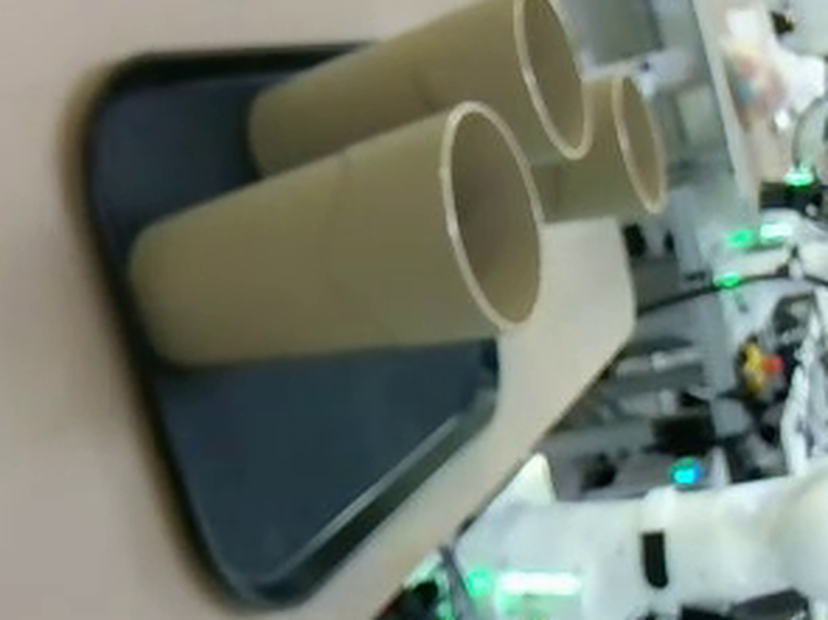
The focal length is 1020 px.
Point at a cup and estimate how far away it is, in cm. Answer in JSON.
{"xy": [402, 239], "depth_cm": 34.4}
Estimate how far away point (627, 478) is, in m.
2.850
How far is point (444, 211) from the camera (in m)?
0.336
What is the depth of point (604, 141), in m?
0.559
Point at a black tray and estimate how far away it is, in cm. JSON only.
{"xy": [290, 455], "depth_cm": 49.9}
